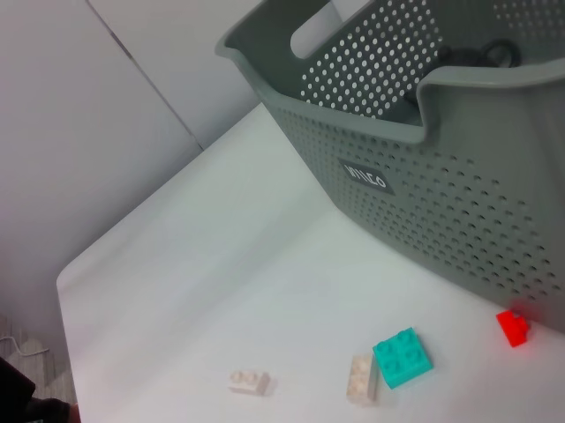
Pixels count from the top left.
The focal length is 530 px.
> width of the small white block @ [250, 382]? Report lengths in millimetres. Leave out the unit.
19
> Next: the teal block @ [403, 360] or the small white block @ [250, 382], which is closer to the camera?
teal block
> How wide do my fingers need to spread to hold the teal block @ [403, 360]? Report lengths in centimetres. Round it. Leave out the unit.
3
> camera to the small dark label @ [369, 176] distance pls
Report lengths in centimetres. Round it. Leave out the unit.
35
